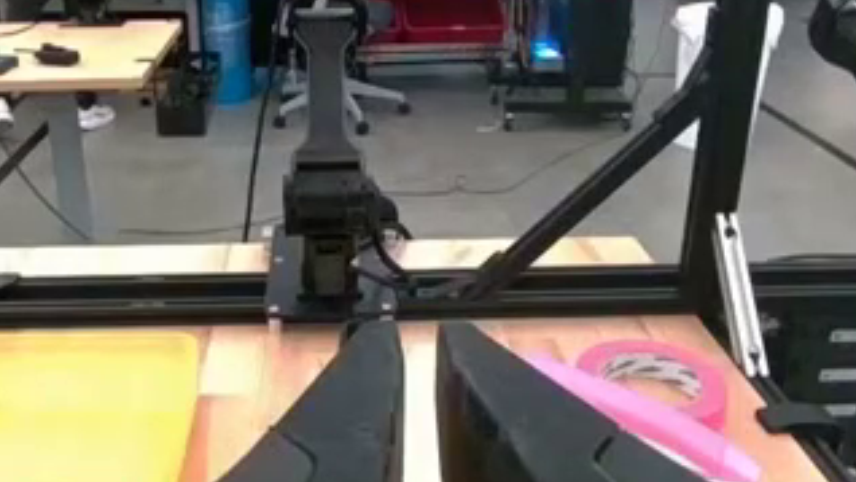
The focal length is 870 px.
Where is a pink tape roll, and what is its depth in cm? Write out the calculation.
Pixel: (620, 359)
Edge pixels: (601, 344), (724, 399)
Size in pixels = sqrt((724 - 601)**2 + (399 - 344)**2) = 135 px
Physical size ~ 11.5 cm
Distance = focal length * physical size / size in pixels = 870 * 11.5 / 135 = 74.1 cm
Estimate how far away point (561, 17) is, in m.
3.861
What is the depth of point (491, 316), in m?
0.843
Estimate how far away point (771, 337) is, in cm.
85.1
